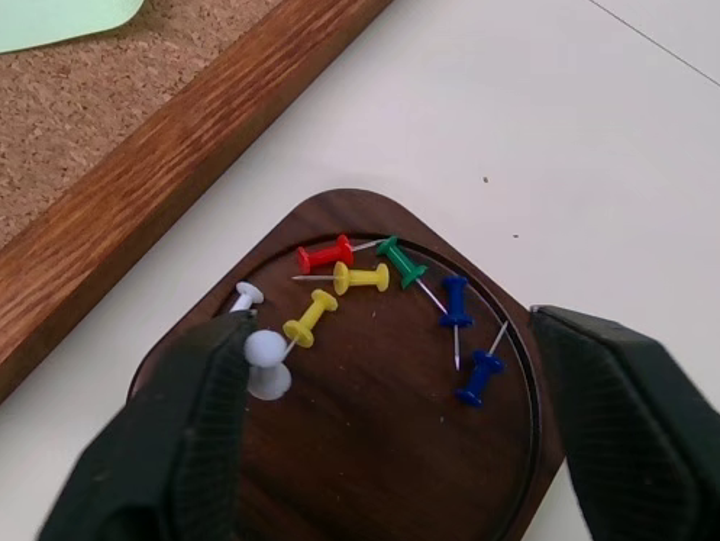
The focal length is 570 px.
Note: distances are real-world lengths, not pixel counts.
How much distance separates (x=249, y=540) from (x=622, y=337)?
84 mm

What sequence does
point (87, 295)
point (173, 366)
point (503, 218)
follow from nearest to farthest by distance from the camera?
point (173, 366), point (87, 295), point (503, 218)

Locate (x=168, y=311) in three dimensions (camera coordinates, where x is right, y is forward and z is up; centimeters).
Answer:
(-4.7, 13.9, -1.0)

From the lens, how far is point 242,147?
0.512 feet

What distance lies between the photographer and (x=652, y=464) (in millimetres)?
66

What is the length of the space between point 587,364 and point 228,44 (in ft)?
0.420

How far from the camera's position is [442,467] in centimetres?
13.4

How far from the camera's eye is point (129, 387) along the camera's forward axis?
0.422ft

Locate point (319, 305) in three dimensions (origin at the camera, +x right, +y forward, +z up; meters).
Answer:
(-0.010, 0.138, -0.008)

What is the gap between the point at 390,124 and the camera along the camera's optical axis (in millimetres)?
180

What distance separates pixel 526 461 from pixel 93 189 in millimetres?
122

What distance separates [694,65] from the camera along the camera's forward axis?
239 mm

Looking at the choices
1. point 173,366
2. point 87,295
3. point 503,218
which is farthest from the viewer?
point 503,218

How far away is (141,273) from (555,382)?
0.099 m

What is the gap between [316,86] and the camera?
17.6 centimetres

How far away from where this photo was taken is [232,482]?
0.086 meters

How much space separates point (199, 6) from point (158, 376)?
124 millimetres

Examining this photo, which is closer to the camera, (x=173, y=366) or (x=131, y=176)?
(x=173, y=366)

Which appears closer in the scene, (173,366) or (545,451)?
(173,366)

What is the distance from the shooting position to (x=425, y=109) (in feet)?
0.610

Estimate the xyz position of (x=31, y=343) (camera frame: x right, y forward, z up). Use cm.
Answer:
(-7.0, 11.7, -1.5)

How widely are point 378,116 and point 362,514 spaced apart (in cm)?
11.6

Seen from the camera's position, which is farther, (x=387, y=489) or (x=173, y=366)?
(x=387, y=489)
